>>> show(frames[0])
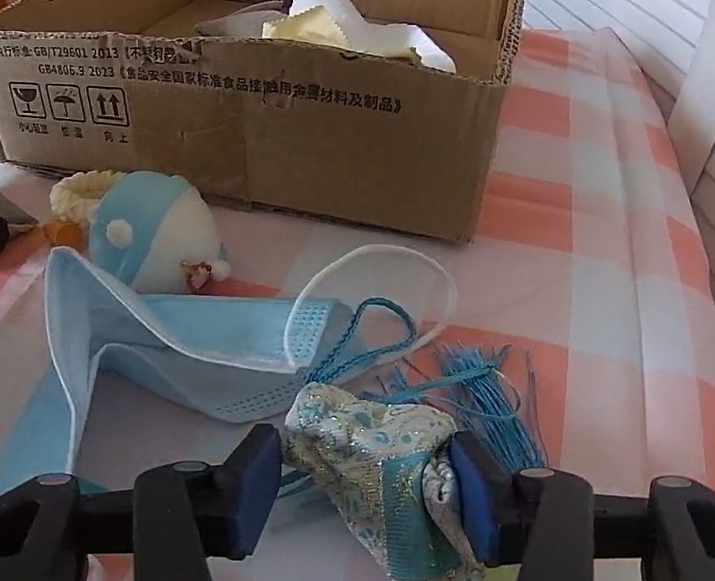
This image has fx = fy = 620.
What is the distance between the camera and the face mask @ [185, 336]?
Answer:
0.179 meters
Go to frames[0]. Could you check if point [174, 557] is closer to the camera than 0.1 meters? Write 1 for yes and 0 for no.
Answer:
1
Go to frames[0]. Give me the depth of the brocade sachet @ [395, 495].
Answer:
0.121 meters
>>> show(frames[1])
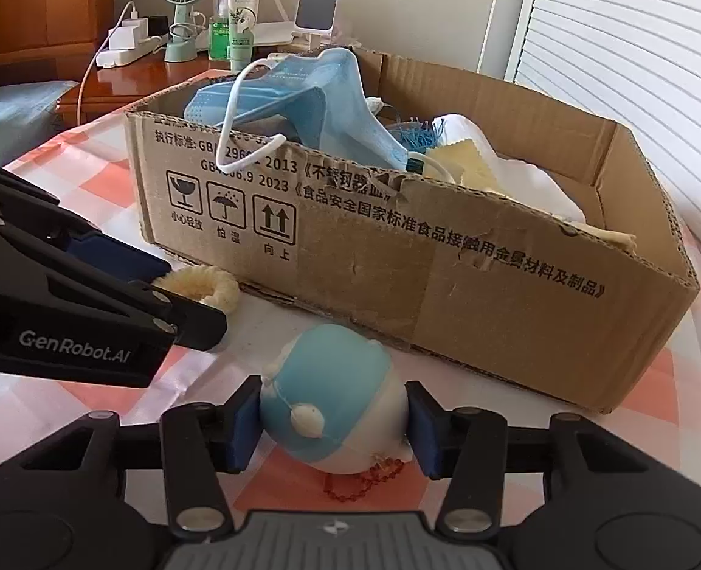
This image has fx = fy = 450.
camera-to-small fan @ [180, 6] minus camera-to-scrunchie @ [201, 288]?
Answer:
0.463 meters
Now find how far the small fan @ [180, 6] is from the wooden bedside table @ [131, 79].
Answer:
0.177 meters
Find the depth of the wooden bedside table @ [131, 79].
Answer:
0.614 meters
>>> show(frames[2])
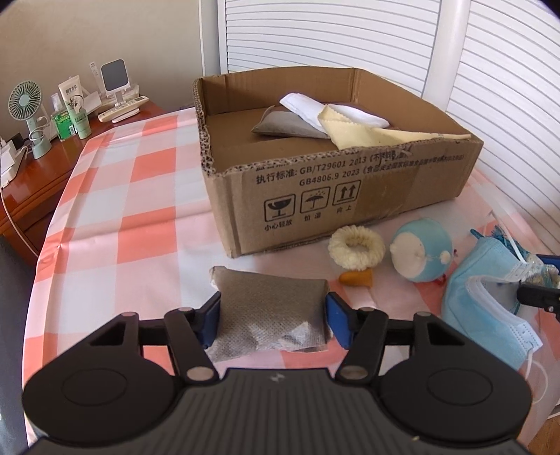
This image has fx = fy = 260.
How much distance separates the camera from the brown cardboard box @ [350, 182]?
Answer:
0.162 meters
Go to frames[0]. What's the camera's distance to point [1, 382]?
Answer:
0.192 meters
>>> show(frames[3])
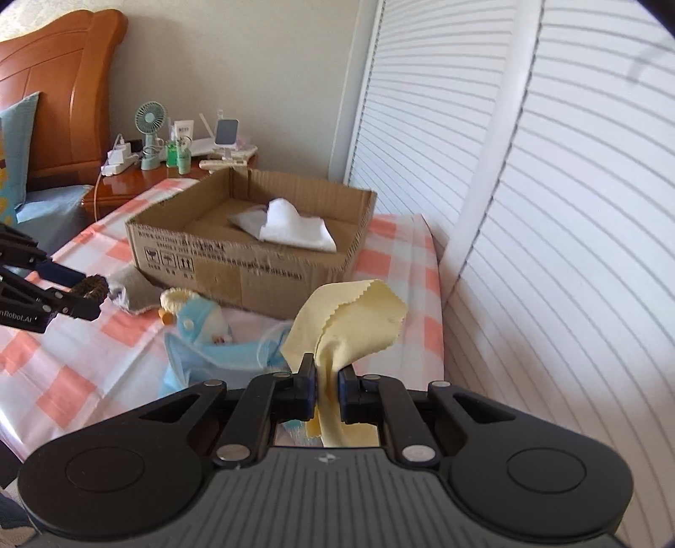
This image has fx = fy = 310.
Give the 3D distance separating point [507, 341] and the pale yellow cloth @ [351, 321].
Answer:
0.282 meters
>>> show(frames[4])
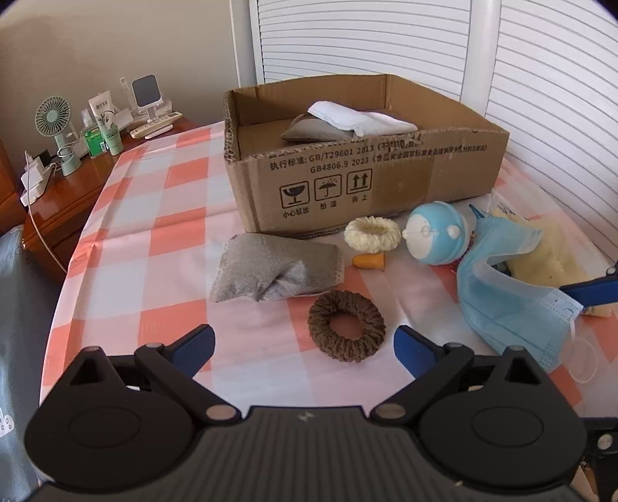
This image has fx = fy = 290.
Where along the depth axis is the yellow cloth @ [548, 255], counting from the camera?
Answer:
0.152 meters
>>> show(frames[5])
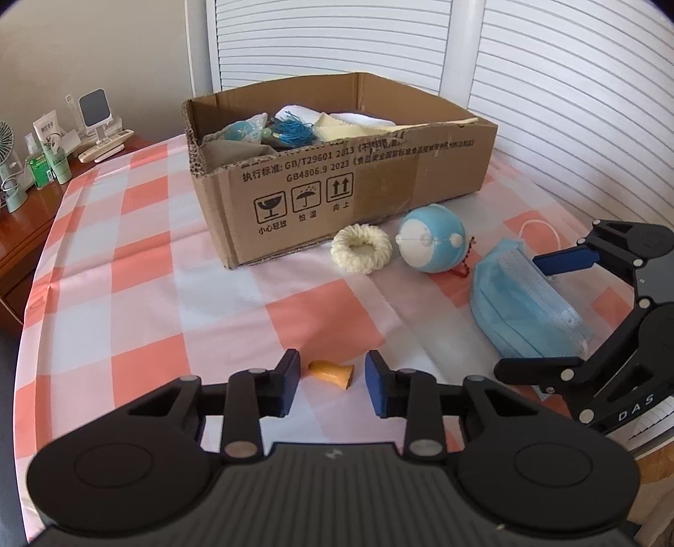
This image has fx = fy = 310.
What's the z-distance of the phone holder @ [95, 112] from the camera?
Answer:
0.435 meters
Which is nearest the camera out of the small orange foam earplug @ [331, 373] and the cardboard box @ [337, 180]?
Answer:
the small orange foam earplug
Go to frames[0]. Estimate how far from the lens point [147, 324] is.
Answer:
0.170 meters
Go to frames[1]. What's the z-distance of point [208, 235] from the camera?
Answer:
0.200 meters
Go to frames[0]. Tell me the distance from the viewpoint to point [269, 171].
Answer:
0.251 meters
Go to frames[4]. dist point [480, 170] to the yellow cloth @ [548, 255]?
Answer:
0.106 meters
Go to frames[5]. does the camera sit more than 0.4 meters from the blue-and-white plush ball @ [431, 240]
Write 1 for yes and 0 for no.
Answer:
0
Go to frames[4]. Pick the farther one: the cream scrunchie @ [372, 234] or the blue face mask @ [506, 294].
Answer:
the cream scrunchie
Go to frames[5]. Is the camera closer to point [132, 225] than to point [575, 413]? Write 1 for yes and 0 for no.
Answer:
0
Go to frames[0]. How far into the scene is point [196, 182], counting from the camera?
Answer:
0.264 meters
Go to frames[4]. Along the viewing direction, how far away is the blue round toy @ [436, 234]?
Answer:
0.172 meters
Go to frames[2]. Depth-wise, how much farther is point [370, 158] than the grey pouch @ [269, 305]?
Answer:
0.021 meters
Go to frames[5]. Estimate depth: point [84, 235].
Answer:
0.233 meters
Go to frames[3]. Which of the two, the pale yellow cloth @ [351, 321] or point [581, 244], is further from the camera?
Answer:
point [581, 244]
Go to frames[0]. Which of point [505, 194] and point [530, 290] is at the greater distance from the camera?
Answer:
point [505, 194]
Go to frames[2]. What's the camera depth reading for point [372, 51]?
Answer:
0.409 meters
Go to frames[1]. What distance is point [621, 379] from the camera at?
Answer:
0.154 meters
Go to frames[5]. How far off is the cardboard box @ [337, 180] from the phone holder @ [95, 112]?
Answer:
0.622 meters
